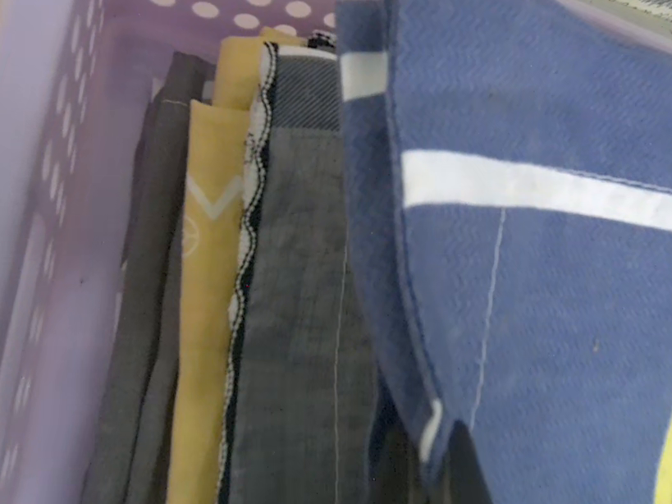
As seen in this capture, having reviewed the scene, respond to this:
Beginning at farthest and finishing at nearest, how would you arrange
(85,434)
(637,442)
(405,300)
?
(85,434) → (637,442) → (405,300)

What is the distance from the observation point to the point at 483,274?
103 mm

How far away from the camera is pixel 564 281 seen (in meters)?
0.110

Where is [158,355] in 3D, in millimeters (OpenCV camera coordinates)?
(-48, 25, 173)

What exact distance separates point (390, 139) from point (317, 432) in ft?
0.282

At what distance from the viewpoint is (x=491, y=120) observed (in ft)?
0.336

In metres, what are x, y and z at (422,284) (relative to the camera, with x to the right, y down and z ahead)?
(0.016, 0.005, 0.098)

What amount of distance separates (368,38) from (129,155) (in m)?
0.122

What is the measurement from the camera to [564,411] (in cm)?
11.2

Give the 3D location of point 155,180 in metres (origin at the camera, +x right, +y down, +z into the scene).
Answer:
(-0.055, -0.023, 0.185)

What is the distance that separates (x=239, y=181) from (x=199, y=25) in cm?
7.0

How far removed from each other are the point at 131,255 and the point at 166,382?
3.8 centimetres

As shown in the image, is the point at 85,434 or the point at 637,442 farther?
the point at 85,434

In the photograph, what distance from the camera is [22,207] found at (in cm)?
11.5

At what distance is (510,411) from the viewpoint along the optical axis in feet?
0.353

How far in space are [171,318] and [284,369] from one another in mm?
40

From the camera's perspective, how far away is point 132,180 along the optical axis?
194 millimetres

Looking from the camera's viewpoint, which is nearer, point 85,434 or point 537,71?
point 537,71

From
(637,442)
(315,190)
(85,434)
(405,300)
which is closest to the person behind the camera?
(405,300)

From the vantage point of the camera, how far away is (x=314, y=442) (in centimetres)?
15.5

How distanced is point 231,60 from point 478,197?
106 millimetres

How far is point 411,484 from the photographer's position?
8.4 cm

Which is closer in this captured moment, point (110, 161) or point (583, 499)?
point (583, 499)
